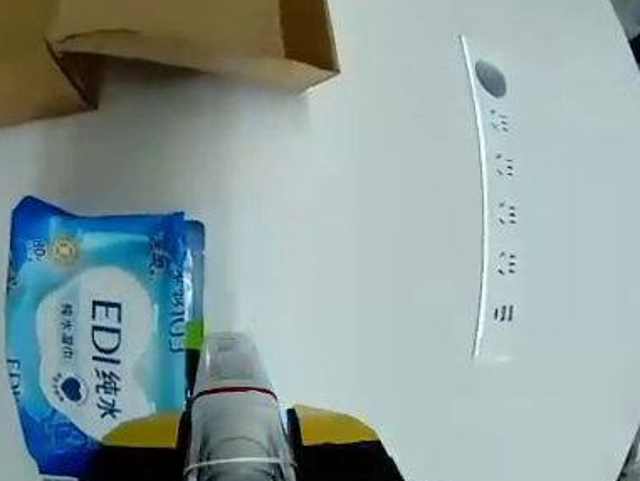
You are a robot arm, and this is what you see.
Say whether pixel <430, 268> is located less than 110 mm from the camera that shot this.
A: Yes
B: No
B
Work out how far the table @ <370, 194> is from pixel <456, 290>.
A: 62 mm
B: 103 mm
B
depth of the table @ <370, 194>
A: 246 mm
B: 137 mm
A
